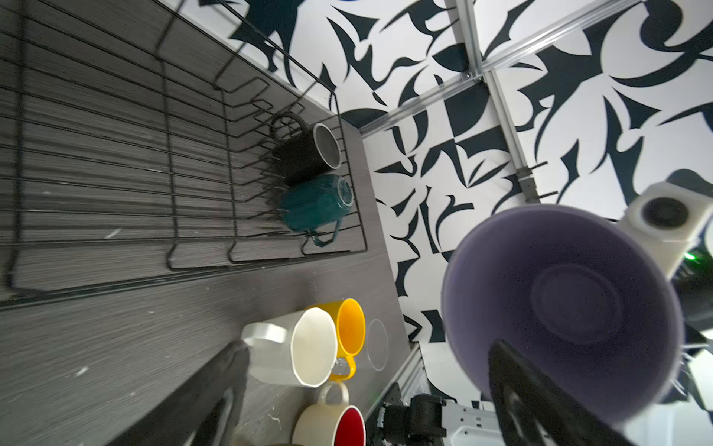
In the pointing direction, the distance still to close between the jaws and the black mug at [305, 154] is 36.3 cm.
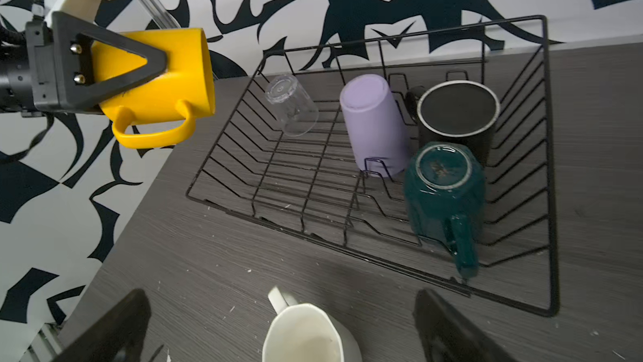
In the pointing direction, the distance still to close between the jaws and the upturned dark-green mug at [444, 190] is 14.7 cm.
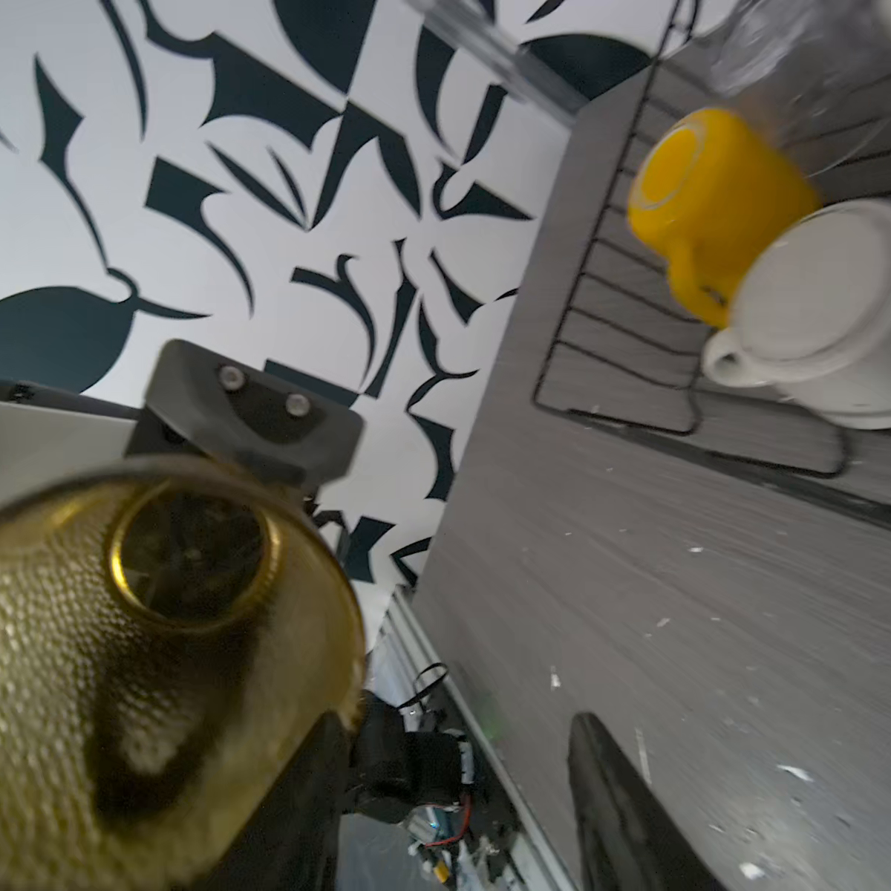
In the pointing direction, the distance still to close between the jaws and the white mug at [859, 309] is 15.0 cm.
